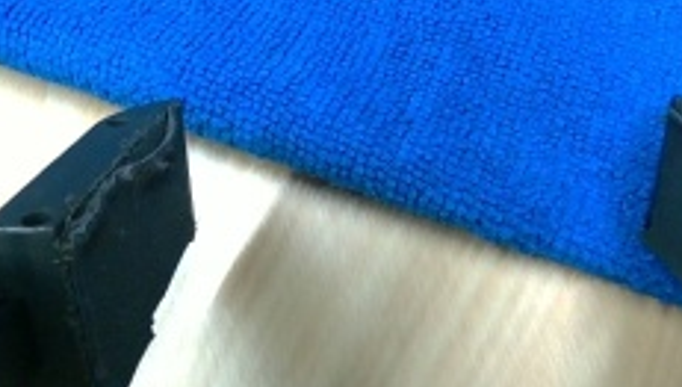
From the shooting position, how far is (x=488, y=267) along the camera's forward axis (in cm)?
10.5

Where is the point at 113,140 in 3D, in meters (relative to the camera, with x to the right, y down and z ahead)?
(-0.030, -0.007, 0.086)

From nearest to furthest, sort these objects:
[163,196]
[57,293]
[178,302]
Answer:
[57,293]
[163,196]
[178,302]

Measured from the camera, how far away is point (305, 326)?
0.108 m

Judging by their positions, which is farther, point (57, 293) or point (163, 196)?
point (163, 196)

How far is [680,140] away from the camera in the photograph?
0.082 meters

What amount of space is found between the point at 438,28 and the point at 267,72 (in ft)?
0.096

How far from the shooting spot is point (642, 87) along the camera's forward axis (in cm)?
9.5

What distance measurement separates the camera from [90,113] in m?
0.117

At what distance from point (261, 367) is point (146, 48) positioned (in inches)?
2.30

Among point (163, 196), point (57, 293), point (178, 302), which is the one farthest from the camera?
point (178, 302)

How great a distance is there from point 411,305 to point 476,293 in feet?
0.035

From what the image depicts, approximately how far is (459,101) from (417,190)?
15 mm

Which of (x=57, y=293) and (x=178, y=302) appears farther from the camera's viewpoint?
(x=178, y=302)

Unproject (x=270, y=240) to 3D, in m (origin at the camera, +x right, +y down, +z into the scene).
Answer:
(-0.012, 0.008, 0.114)

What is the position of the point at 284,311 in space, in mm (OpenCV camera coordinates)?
(-9, 20, 109)

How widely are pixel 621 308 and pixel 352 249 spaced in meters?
0.044

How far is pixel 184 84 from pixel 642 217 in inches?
2.97

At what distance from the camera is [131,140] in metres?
0.086

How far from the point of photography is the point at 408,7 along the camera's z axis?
0.351 ft

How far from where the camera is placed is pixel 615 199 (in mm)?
91

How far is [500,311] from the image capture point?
4.05 inches

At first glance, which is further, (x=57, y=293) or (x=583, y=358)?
(x=583, y=358)
